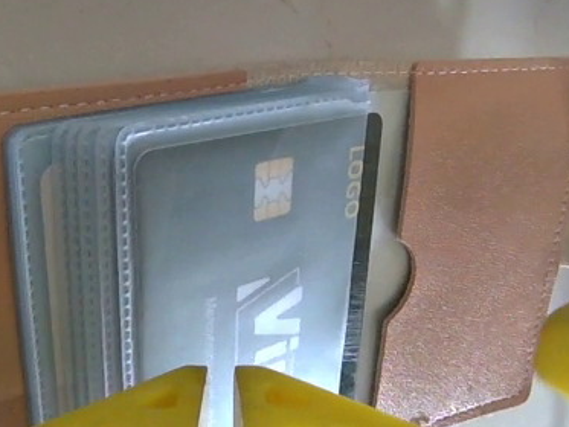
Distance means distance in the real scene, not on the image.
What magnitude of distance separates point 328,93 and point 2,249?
65mm

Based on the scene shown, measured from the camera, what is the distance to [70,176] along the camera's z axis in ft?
0.273

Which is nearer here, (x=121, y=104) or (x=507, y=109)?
(x=121, y=104)

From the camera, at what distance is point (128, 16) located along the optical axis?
0.305ft

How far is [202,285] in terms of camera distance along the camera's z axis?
102 mm

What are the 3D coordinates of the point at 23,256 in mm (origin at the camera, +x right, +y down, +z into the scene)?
(-40, 7, 88)

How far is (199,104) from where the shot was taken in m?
0.099

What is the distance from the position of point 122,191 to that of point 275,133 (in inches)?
1.18

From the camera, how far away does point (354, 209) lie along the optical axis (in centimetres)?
12.7

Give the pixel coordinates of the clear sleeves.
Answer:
[51,266]

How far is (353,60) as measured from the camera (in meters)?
0.132

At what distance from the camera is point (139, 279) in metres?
0.093

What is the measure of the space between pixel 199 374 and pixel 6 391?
0.037m

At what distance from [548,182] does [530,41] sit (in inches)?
1.69

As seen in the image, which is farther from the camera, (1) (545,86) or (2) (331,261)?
(1) (545,86)

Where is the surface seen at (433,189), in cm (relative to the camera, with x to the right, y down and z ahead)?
(3.5, -0.6, 14.6)

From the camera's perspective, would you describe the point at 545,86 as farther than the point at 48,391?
Yes

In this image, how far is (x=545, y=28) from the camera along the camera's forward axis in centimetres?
18.3
